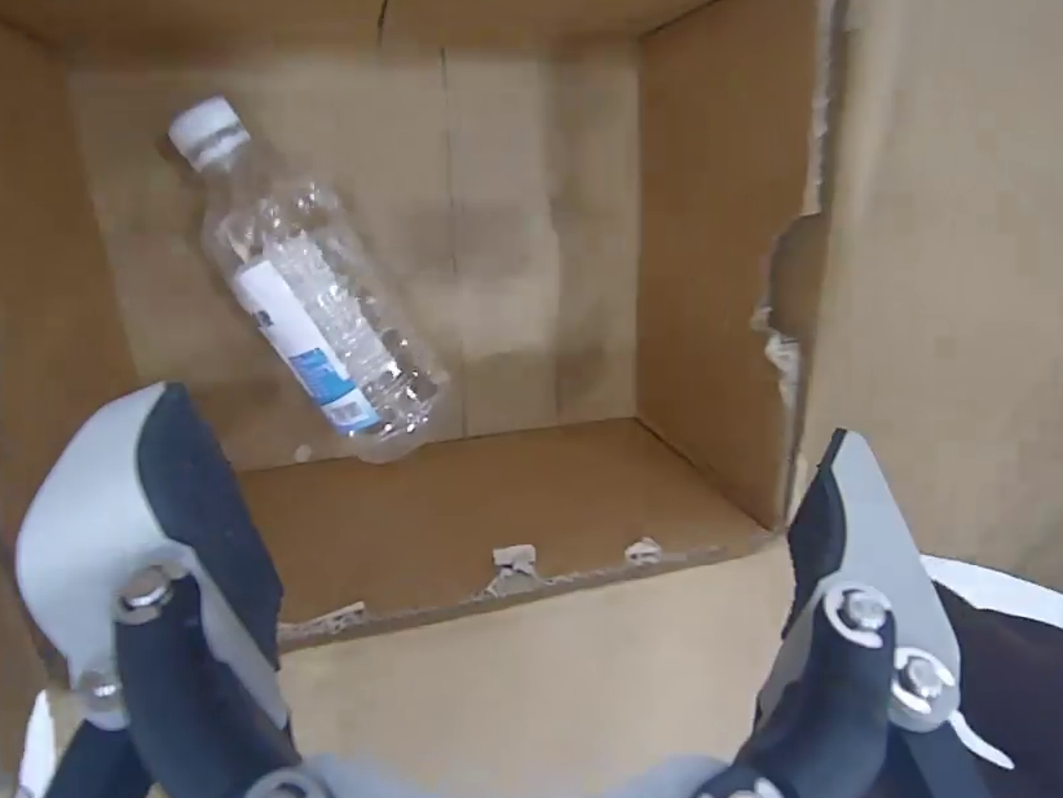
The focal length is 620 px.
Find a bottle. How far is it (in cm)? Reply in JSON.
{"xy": [279, 241], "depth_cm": 28.9}
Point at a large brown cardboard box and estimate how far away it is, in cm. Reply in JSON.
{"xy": [700, 184], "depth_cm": 30.2}
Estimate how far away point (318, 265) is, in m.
0.291
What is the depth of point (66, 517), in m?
0.087
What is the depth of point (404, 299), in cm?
35.2
